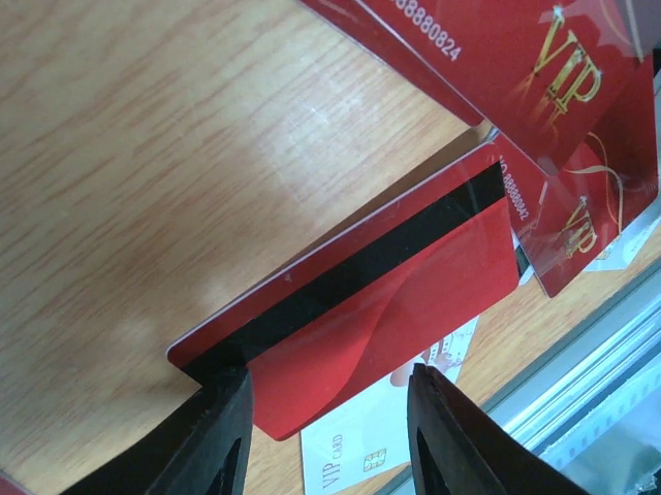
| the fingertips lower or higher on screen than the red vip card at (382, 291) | lower |
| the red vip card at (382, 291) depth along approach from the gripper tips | 1.5 cm |
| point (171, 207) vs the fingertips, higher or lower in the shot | higher |
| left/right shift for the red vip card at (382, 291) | 1.3 cm to the right |
